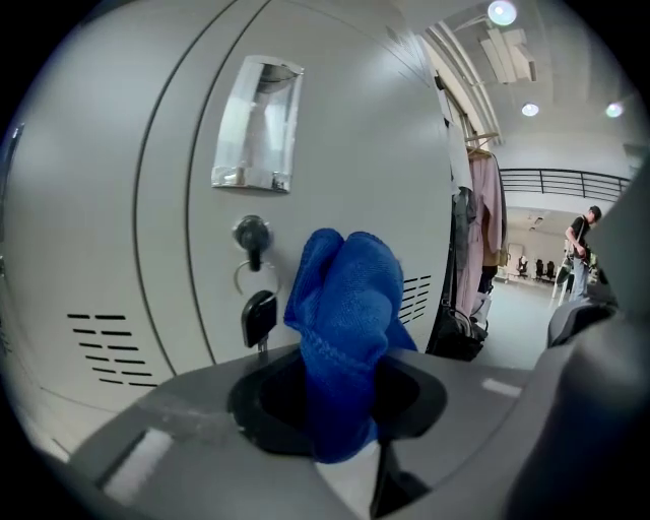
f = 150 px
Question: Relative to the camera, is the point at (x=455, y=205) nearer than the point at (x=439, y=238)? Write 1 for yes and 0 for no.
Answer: 0

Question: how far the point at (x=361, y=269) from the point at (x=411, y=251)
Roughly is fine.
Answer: about 9 centimetres

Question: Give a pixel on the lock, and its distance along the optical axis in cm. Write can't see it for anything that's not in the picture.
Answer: (x=252, y=233), 7 centimetres

